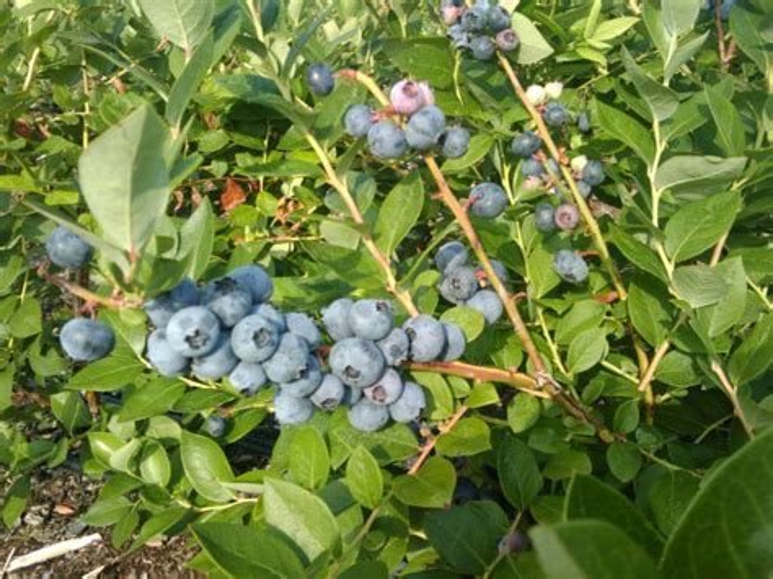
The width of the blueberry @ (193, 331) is 1.5 centimeters.
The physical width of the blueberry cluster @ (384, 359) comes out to 4.1 centimeters.
